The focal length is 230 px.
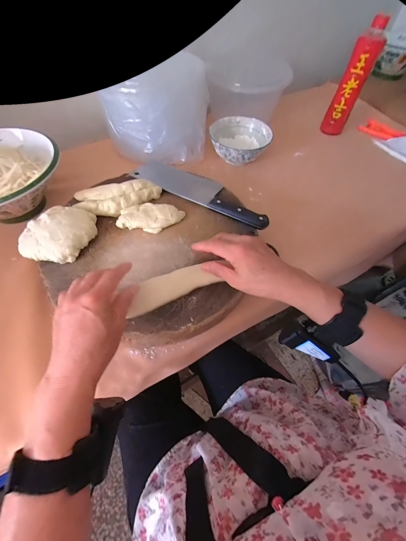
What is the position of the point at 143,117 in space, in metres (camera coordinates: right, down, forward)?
(-0.123, -0.317, 0.468)

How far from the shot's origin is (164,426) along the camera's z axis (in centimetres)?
44.0

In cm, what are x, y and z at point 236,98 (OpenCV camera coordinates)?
(9.7, -50.0, 65.8)

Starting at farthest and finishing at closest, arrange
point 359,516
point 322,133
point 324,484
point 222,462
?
point 322,133
point 222,462
point 324,484
point 359,516

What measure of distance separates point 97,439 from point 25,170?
0.436 meters

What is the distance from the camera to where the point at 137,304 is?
11.55 inches

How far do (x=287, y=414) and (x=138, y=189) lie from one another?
445mm

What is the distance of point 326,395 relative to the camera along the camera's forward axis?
90.4 centimetres

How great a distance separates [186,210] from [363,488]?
406 millimetres

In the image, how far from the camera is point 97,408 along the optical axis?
246 millimetres

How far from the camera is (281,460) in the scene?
0.804 feet

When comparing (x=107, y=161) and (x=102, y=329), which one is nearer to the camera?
(x=102, y=329)

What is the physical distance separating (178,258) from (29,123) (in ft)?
1.787

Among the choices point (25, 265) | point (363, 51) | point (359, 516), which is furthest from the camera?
point (363, 51)

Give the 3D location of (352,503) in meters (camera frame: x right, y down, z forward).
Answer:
(0.112, 0.174, 0.169)

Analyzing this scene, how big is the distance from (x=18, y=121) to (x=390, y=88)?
1125 mm

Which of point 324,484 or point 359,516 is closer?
point 359,516

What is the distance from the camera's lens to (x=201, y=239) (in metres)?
0.391

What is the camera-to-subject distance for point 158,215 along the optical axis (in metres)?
0.391

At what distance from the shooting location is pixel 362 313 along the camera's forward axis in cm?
26.4

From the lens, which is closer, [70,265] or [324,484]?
[324,484]

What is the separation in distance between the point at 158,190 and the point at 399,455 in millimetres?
467

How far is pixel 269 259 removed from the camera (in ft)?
0.923
